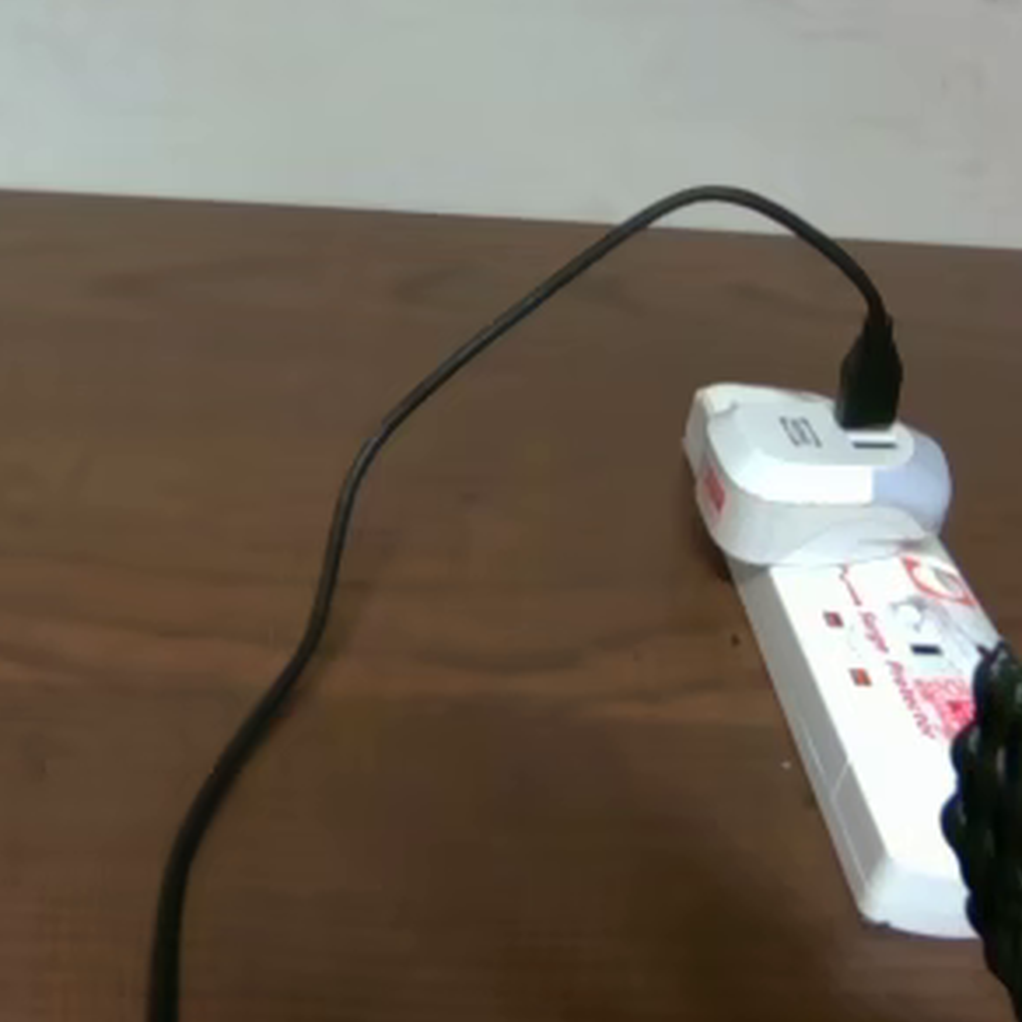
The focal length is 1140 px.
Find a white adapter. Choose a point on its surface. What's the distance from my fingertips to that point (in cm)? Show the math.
Where the fingertips would meet: pixel (369, 807), depth ≈ 9.5 cm
White adapter: pixel (820, 498), depth ≈ 33.1 cm
Forward = object depth - fingertip depth = 33.1 - 9.5 = 23.6 cm
Right of the fingertips ≈ 13.1 cm
Down from the fingertips ≈ -0.3 cm
Distance = √(forward² + right² + down²) = √(23.6² + 13.1² + (-0.3)²) = 27.0 cm
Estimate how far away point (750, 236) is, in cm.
61.1
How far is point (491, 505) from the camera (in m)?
0.398
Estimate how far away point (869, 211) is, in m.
0.605
